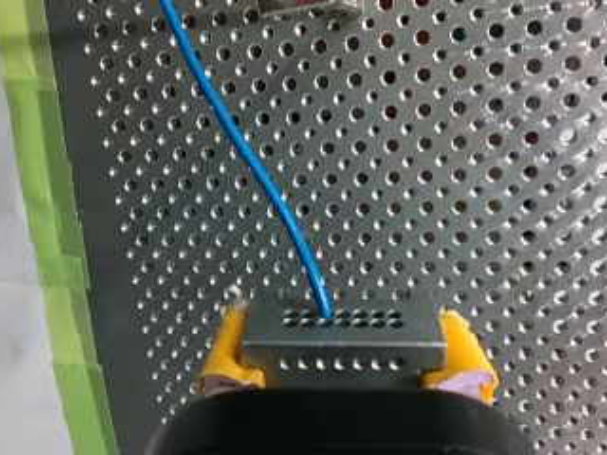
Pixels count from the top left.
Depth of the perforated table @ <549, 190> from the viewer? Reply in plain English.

The perforated table @ <549, 190> sits about 13.1 inches away.

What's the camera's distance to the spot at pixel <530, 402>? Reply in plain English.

Its depth is about 14.7 inches.

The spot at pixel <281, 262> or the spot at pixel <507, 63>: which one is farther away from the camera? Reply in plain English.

I think the spot at pixel <281, 262>.

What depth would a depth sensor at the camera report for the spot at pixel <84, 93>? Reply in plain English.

About 15.3 inches from the camera.

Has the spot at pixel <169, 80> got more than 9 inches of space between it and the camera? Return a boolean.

true

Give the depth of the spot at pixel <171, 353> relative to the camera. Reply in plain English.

Somewhere near 17.2 inches.

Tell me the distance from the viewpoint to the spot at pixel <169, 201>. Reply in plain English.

It's roughly 15.6 inches from the lens.

